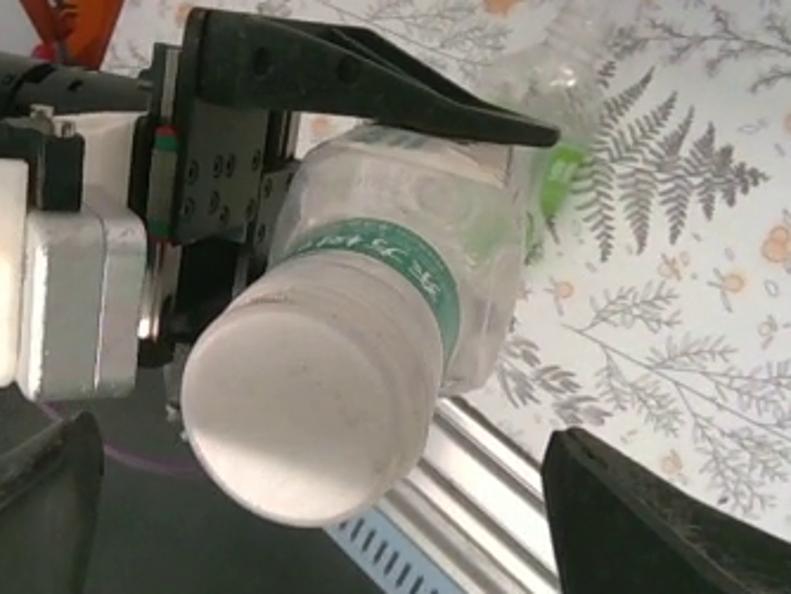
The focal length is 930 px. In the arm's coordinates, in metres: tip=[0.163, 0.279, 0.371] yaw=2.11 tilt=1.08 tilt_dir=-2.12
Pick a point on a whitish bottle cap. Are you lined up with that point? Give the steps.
Whitish bottle cap: at (309, 394)
Going straight down, the gripper lands at: (320, 440)
Error right in the image ≈ 0.000 m
Error up in the image ≈ 0.007 m
Image right, in the arm's axes = (cos(yaw), sin(yaw)) = (cos(2.11), sin(2.11)) = (-0.513, 0.858)
Image up, in the arm's axes = (-sin(yaw), cos(yaw)) = (-0.858, -0.513)
Move = error right * image right + error up * image up = 0.000 * (-0.513, 0.858) + 0.007 * (-0.858, -0.513) = (-0.006, -0.004) m
Goal = tip + move = (0.163, 0.279) + (-0.006, -0.004) = (0.157, 0.275) m
Length of the move = sqrt((-0.006)^2 + (-0.004)^2) = 0.007 m
Lined up (within 0.02 m)? 0.007 < 0.02, so yes
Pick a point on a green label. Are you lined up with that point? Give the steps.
Green label: at (377, 240)
Going straight down, the gripper lands at: (320, 440)
Error right in the image ≈ -0.013 m (measured in the arm's xy plane; from this camera angle, the point appears right of the landing spot)
Error up in the image ≈ 0.036 m
Image right, in the arm's axes = (cos(yaw), sin(yaw)) = (cos(2.11), sin(2.11)) = (-0.513, 0.858)
Image up, in the arm's axes = (-sin(yaw), cos(yaw)) = (-0.858, -0.513)
Move = error right * image right + error up * image up = -0.013 * (-0.513, 0.858) + 0.036 * (-0.858, -0.513) = (-0.024, -0.030) m
Goal = tip + move = (0.163, 0.279) + (-0.024, -0.030) = (0.139, 0.249) m
Length of the move = sqrt((-0.024)^2 + (-0.030)^2) = 0.038 m
Lined up (within 0.02 m)? 0.038 >= 0.02, so no
